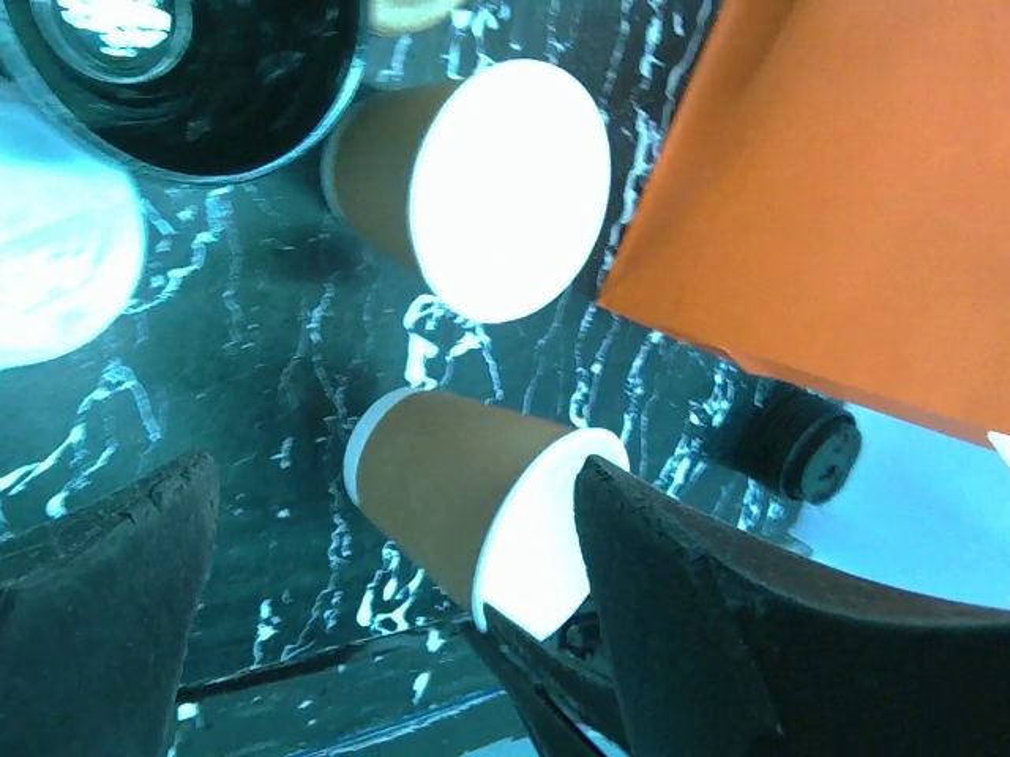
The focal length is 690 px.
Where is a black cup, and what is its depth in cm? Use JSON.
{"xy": [205, 87], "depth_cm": 21.9}
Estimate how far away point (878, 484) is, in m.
0.688
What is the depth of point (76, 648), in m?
0.086
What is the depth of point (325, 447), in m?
0.346
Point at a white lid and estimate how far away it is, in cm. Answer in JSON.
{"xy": [512, 174], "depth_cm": 23.0}
